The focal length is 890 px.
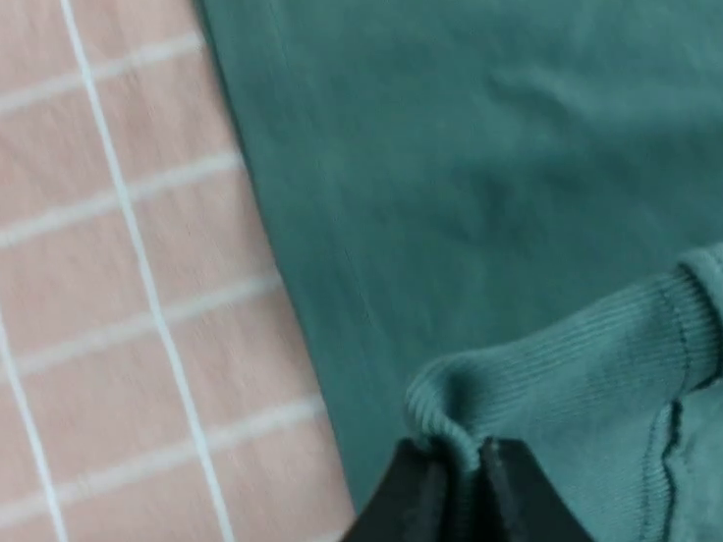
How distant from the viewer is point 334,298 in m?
0.272

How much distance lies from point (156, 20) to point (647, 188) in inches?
6.47

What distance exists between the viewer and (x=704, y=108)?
0.263 m

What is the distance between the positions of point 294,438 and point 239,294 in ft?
0.155

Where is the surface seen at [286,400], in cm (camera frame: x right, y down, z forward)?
(-2.3, 3.9, 27.0)

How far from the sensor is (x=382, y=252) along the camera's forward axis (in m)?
0.271

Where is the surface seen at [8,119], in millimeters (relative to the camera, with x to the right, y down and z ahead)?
(-111, -48, 294)

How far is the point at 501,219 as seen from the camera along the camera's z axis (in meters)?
0.269

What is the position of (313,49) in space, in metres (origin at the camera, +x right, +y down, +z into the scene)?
(-0.015, -0.070, 0.283)

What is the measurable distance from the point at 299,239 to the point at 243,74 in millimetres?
56

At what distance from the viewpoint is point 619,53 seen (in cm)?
26.8

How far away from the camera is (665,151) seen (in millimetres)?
264

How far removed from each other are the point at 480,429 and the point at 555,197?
0.151 metres

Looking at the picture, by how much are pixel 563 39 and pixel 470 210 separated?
61 mm

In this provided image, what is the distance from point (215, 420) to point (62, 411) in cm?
4.7

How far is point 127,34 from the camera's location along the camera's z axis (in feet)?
0.963

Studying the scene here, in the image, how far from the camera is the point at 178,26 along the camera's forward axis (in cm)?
29.2

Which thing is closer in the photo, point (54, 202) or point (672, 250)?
point (672, 250)

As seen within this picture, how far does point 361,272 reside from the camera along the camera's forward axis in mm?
271
